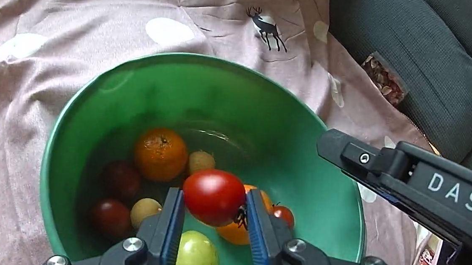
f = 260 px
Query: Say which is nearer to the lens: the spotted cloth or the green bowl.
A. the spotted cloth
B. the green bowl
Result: B
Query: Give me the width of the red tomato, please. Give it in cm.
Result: 3.0 centimeters
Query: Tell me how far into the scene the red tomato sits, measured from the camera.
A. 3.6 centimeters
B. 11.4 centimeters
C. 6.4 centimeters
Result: B
